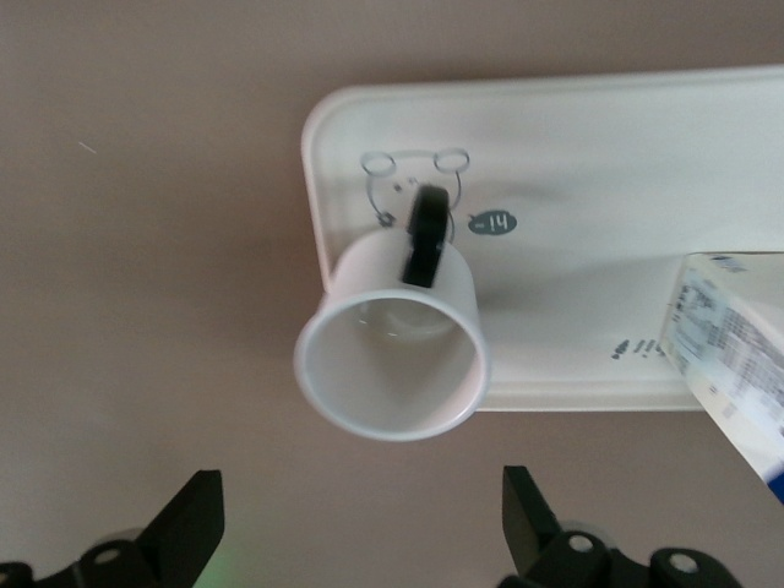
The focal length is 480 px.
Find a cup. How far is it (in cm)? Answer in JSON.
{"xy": [393, 355], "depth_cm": 31.8}
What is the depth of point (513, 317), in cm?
31.7
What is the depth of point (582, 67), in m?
0.239
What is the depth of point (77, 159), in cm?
28.2
